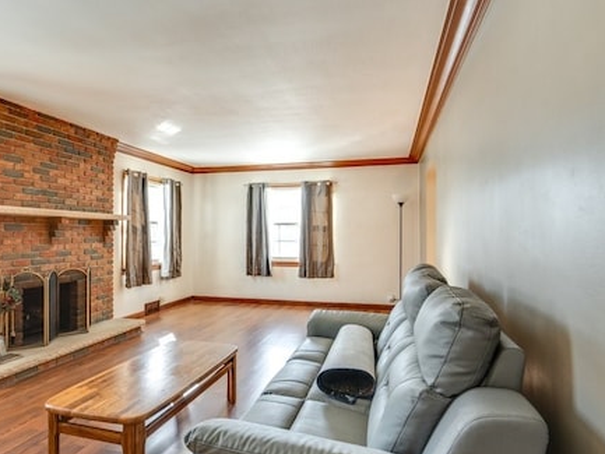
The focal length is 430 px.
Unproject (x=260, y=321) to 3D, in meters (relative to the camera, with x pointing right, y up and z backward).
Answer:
(-0.60, -1.32, -5.87)

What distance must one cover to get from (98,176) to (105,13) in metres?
3.14

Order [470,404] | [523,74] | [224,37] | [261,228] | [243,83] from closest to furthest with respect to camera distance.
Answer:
[470,404] → [523,74] → [224,37] → [243,83] → [261,228]

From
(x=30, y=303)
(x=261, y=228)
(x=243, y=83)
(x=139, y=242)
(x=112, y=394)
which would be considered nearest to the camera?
(x=112, y=394)

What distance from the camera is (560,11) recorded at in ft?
4.15

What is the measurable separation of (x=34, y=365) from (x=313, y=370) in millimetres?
2548

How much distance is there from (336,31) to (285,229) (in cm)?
505

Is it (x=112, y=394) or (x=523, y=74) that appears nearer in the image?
(x=523, y=74)

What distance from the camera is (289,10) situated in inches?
89.8

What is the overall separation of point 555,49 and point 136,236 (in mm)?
5336

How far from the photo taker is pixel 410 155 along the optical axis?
6651 millimetres

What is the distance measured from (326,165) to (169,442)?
207 inches

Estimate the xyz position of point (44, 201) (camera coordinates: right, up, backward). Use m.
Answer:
(-2.65, 0.26, -4.11)

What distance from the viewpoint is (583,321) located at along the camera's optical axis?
1146 millimetres

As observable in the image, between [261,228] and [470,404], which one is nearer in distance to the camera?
[470,404]

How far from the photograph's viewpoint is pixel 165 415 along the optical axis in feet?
7.26

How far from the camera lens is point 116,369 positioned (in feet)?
8.21

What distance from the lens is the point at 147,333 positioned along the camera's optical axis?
510cm

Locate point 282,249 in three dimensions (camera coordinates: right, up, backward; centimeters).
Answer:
(-37, -39, -742)

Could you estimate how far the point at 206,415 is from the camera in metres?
2.85

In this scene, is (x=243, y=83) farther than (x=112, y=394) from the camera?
Yes

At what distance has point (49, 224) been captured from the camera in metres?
4.16

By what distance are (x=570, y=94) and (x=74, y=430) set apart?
239 cm
